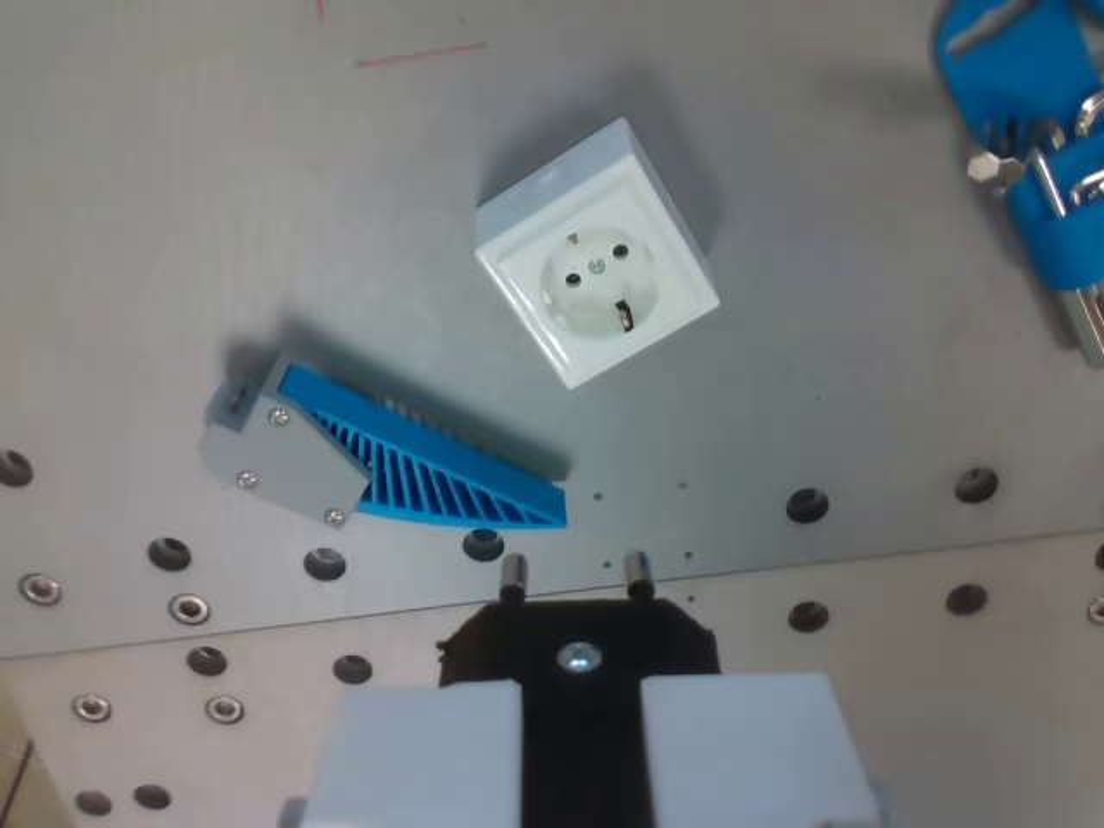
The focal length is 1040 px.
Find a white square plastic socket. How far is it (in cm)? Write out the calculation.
Location: (589, 249)
Endpoints: (540, 170), (646, 346)
Size in the image = sqrt((646 - 540)**2 + (346 - 170)**2) = 205 px
True size ~ 7.1 cm
Depth = focal length * true size / size in the image = 1040 * 7.1 / 205 = 36.0 cm
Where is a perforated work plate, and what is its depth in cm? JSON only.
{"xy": [225, 194], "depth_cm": 37.5}
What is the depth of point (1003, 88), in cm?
36.0
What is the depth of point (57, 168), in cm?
37.0
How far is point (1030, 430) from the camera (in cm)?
43.4
